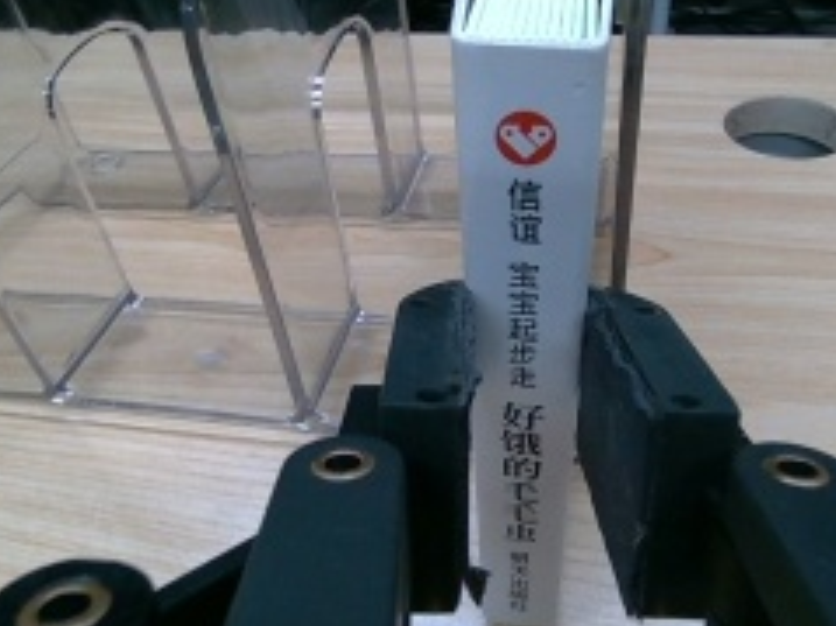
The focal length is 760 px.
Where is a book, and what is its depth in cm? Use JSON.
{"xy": [526, 253], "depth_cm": 9.0}
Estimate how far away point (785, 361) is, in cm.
21.7
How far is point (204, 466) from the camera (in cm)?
20.9
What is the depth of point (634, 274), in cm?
25.0
